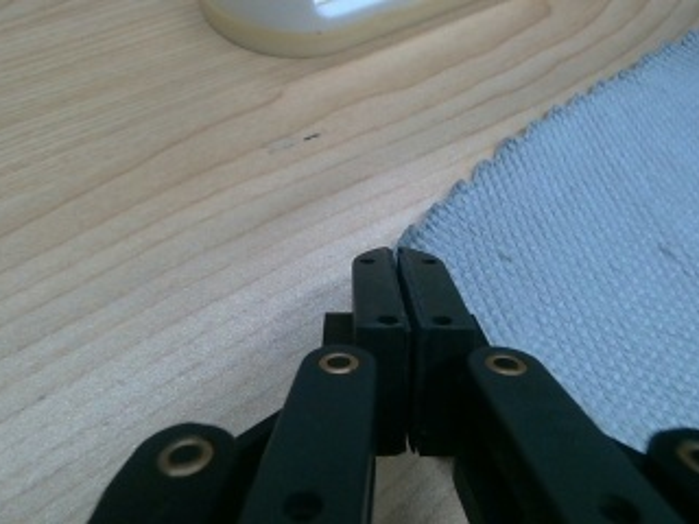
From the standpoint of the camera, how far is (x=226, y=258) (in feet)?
0.393

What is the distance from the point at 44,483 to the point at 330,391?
0.066 meters

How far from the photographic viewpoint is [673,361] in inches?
4.66

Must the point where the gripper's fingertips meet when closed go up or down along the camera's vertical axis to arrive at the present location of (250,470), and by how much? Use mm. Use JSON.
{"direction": "down", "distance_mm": 19}

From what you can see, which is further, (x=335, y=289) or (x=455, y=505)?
(x=335, y=289)

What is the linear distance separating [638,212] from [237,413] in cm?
12.8

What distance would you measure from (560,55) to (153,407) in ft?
0.605

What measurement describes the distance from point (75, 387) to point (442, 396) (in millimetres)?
76

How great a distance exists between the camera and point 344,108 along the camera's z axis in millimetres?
153

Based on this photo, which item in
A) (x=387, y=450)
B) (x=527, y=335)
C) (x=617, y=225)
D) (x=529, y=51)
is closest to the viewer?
(x=387, y=450)

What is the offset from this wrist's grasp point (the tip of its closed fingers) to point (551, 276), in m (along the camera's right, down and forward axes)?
(0.045, -0.004, 0.014)

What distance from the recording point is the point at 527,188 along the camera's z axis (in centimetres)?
14.3

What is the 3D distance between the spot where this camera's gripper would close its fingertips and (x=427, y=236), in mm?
18

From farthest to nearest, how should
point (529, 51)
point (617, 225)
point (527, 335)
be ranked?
1. point (529, 51)
2. point (617, 225)
3. point (527, 335)

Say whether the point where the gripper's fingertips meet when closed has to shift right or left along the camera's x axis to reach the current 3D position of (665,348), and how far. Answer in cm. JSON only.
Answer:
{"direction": "right", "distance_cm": 7.1}

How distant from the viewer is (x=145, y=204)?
0.125m

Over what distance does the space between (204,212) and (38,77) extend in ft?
0.248

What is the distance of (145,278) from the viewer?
114 mm

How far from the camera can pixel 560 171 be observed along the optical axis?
148 mm

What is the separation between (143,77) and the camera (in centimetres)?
15.1

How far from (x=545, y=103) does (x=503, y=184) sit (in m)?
0.045

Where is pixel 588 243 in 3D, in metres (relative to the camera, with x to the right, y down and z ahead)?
(0.068, -0.005, 0.134)

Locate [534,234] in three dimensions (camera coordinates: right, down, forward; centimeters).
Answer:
(5.2, -0.8, 13.4)

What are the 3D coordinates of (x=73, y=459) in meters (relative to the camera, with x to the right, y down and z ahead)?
(-0.054, 0.039, 0.092)

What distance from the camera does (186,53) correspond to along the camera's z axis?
0.521 ft

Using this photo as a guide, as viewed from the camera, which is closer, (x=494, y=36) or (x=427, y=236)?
(x=427, y=236)

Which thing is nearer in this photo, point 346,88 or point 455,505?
point 455,505
